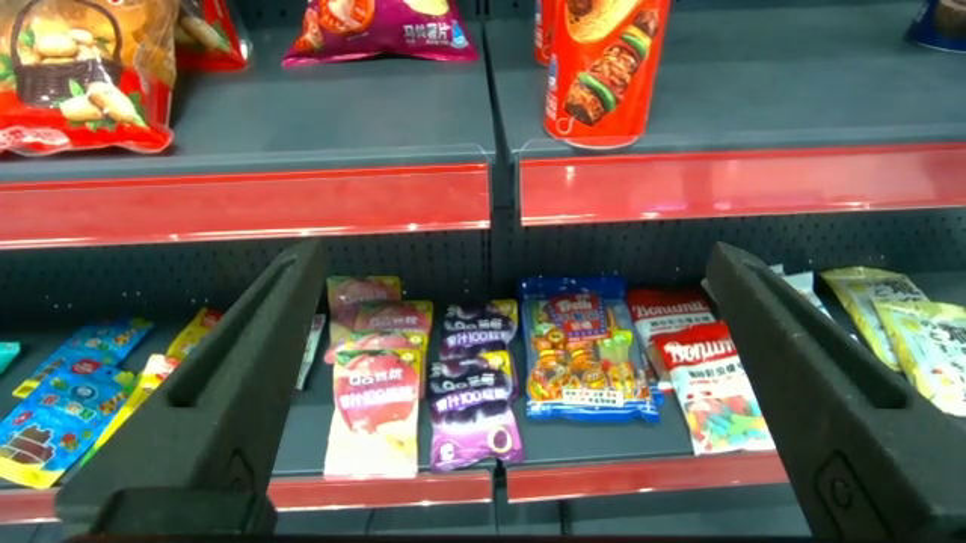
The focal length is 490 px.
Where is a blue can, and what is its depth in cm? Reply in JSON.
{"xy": [938, 30], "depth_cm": 42.4}
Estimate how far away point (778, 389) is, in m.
0.100
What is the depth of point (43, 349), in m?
0.733
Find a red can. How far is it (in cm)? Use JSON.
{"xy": [609, 30], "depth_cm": 25.7}
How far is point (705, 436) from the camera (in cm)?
59.7
